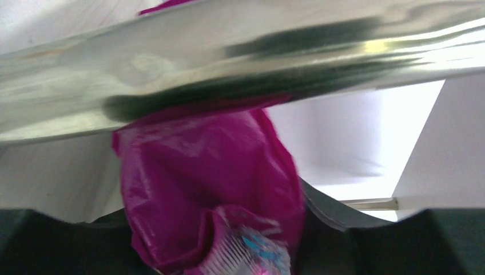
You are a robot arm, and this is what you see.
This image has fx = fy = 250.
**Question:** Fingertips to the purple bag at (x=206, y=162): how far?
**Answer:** 84mm

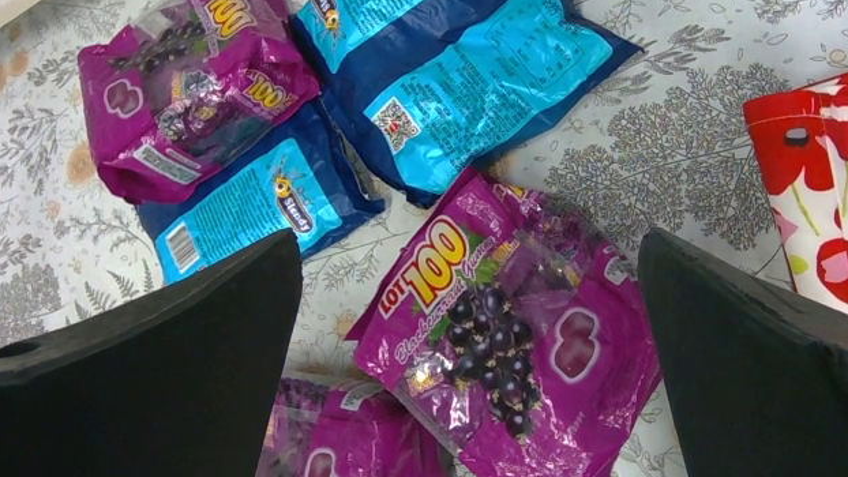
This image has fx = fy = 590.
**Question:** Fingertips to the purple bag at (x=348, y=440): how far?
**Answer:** 229mm

